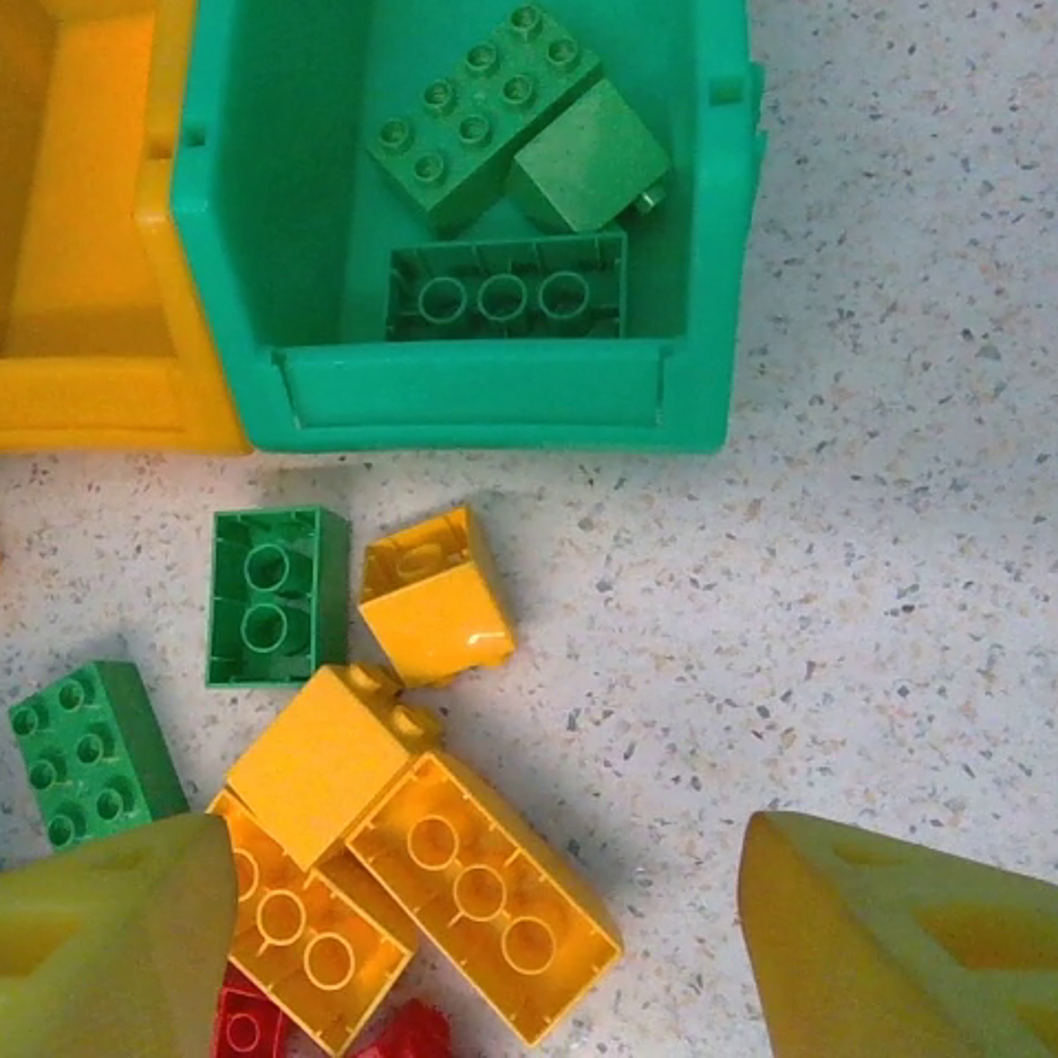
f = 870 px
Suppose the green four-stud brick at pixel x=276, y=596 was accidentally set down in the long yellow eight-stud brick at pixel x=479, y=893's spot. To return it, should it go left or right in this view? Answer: left
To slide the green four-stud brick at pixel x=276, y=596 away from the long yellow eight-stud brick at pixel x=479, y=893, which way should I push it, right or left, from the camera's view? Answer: left
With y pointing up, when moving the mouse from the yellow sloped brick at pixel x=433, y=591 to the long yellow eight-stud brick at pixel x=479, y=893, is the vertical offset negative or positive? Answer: negative
